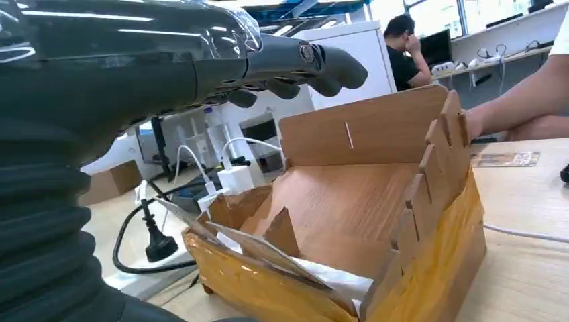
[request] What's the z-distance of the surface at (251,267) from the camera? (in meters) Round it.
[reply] 0.18 m
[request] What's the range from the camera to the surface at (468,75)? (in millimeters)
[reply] 2279 mm
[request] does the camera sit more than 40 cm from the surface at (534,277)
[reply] no
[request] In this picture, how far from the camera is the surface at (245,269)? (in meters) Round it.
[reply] 0.19 m
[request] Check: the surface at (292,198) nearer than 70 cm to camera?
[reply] yes
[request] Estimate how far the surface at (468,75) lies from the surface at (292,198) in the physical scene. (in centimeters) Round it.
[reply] 255 cm
